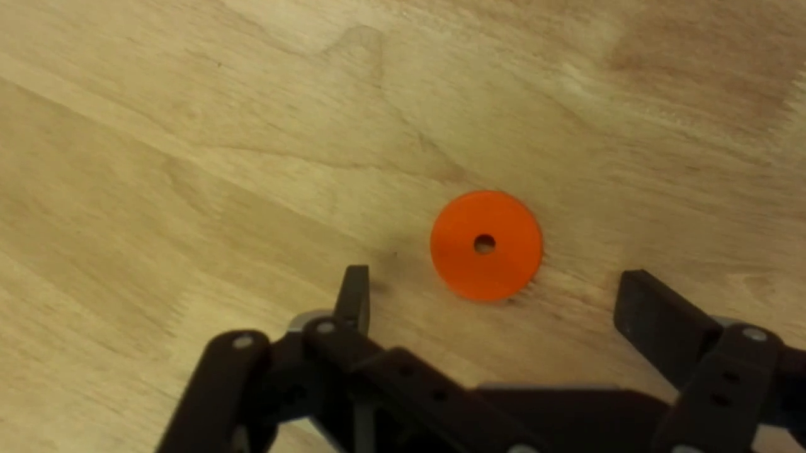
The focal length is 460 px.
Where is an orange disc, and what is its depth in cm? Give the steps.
Pixel: (485, 233)
Edge pixels: (453, 201), (518, 290)
Size in pixels = sqrt((518 - 453)^2 + (290 - 201)^2) = 110 px
Actual size ≈ 3.7 cm
Depth = focal length * actual size / size in pixels = 460 * 3.7 / 110 = 15.5 cm
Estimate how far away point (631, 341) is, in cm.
14.9
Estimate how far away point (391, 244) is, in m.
0.166
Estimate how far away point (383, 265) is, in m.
0.167
